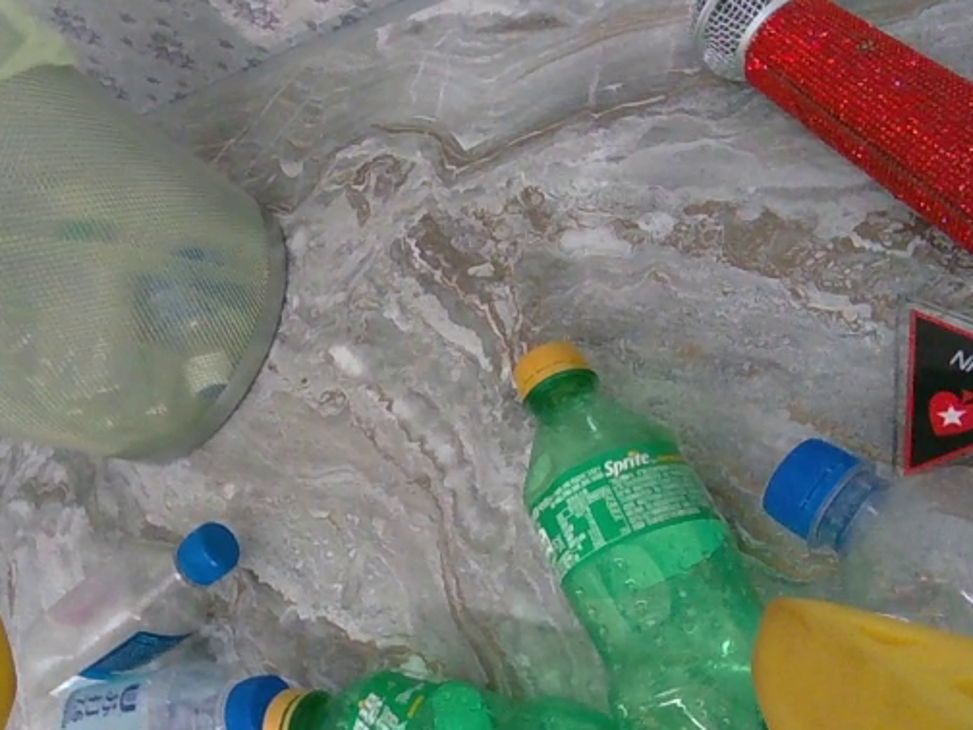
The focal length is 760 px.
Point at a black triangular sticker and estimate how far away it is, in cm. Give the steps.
Location: (946, 404)
Edge pixels: (945, 462), (951, 315)
Apparent size = sqrt((951 - 945)^2 + (462 - 315)^2) = 147 px
Real size ≈ 5.0 cm
Depth = focal length * real size / apparent size = 760 * 5.0 / 147 = 25.9 cm
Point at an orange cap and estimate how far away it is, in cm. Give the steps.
Location: (549, 360)
Edge pixels: (513, 380), (578, 349)
Apparent size = sqrt((578 - 513)^2 + (380 - 349)^2) = 72 px
Real size ≈ 2.9 cm
Depth = focal length * real size / apparent size = 760 * 2.9 / 72 = 30.6 cm
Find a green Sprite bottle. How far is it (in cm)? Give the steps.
Location: (647, 562)
Edge pixels: (563, 586), (724, 527)
Apparent size = sqrt((724 - 563)^2 + (586 - 527)^2) = 171 px
Real size ≈ 5.6 cm
Depth = focal length * real size / apparent size = 760 * 5.6 / 171 = 24.9 cm
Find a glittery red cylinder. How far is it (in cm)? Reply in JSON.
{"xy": [887, 105], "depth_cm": 25.4}
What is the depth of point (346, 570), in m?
0.39
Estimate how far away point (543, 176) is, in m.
0.39
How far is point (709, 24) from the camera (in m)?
0.31
